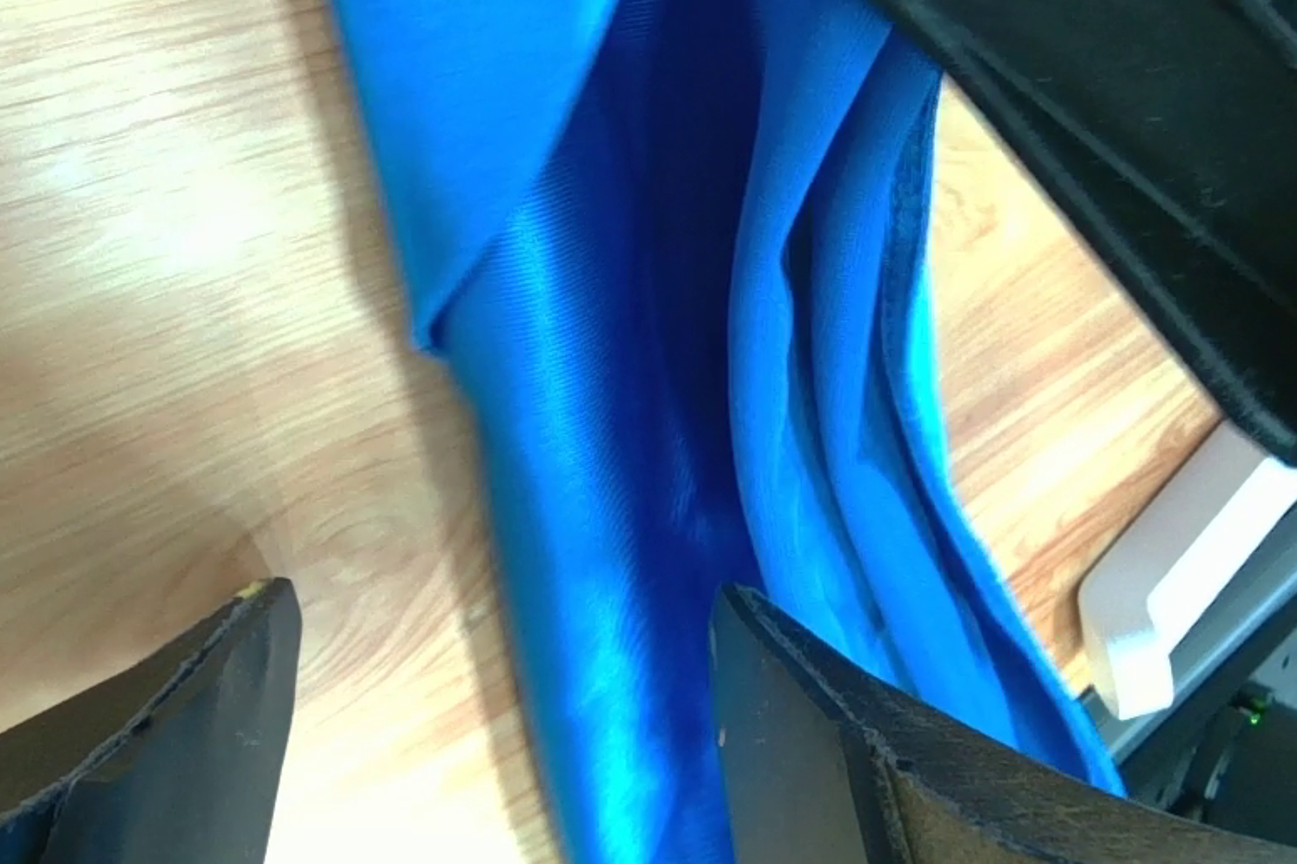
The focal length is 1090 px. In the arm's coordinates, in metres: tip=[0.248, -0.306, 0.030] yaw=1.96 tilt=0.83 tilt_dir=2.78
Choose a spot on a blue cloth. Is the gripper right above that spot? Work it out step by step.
Blue cloth: pixel (645, 98)
Going straight down, the gripper lands at: (412, 561)
Offset right in the picture ≈ 0.033 m
Offset up in the picture ≈ 0.067 m
Picture right, in the arm's axes = (cos(yaw), sin(yaw)) = (cos(1.96), sin(1.96)) = (-0.379, 0.925)
Picture up, in the arm's axes = (-sin(yaw), cos(yaw)) = (-0.925, -0.379)
Move = offset right × picture right + offset up × picture up = 0.033 × (-0.379, 0.925) + 0.067 × (-0.925, -0.379) = (-0.074, 0.005) m
Goal = tip + move = (0.248, -0.306) + (-0.074, 0.005) = (0.174, -0.301) m
Distance to move = √((-0.074)² + 0.005²) = 0.074 m
Lined up (within 0.02 m)? 0.074 ≥ 0.02, so no
